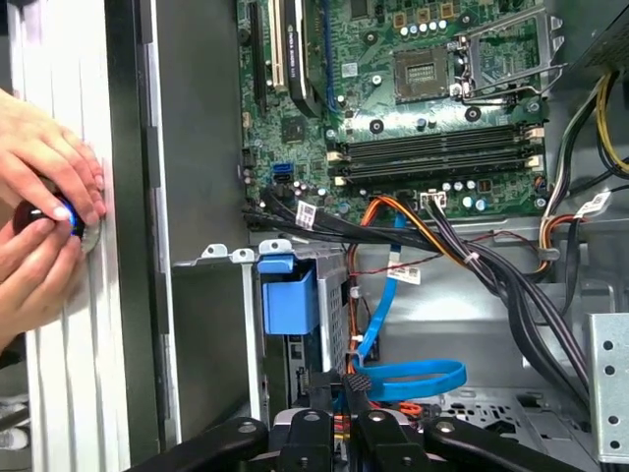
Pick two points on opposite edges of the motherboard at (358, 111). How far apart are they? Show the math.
Real size ≈ 25.2 cm
Endpoints: (242, 111), (546, 111)
Size in the image = 546 − 242 = 304 px
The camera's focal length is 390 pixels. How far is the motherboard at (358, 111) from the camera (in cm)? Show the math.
Depth = focal length × real size ÷ size in the image = 390 × 25.2 ÷ 304 = 32.3 cm
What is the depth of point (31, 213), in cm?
37.1
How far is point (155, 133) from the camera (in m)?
0.205
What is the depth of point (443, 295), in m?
0.330
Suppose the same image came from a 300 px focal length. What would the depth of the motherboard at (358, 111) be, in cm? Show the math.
Depth = focal length × real size ÷ size in the image = 300 × 25.2 ÷ 304 = 24.9 cm
